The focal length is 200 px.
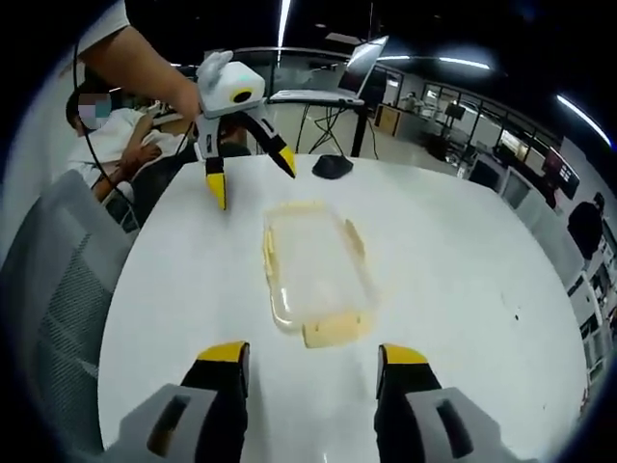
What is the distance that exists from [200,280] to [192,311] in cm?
3.9

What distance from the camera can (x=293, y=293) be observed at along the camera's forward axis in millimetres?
205

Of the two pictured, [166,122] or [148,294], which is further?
[166,122]

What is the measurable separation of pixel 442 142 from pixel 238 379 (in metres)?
4.886

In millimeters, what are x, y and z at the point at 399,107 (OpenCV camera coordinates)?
(2172, -3379, 3716)

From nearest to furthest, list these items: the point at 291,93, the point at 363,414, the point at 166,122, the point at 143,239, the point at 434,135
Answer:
1. the point at 363,414
2. the point at 143,239
3. the point at 291,93
4. the point at 166,122
5. the point at 434,135

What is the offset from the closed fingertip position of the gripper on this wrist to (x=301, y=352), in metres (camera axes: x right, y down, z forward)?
(-0.019, 0.039, 0.036)

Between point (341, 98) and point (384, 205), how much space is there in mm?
352

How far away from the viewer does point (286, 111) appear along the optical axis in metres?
3.535

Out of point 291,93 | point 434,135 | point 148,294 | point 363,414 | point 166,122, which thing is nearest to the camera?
point 363,414

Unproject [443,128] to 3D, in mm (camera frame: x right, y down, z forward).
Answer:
(3054, -2695, 3296)

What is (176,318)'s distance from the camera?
165 mm

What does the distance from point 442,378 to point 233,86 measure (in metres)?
0.390

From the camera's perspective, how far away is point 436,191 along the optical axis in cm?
43.3

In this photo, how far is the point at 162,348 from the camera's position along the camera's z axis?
14.0 cm

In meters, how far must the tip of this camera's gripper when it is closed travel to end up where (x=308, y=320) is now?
0.061

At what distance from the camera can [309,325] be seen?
0.176 m

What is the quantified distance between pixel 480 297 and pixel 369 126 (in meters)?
4.539

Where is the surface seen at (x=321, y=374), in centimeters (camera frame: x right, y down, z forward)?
(1.0, 11.0, 15.0)

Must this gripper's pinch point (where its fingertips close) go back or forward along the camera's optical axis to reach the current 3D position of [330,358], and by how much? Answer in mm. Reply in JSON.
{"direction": "forward", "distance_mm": 34}

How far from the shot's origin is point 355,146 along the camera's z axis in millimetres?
720

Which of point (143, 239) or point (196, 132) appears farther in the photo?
point (143, 239)

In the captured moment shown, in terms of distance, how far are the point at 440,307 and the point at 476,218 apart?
348mm

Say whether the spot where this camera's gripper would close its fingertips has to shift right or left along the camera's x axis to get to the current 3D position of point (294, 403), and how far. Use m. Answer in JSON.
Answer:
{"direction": "left", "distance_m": 0.024}

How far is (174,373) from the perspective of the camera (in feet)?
0.417

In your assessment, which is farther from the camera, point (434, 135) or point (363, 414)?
point (434, 135)

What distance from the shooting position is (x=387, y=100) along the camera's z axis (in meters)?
3.891
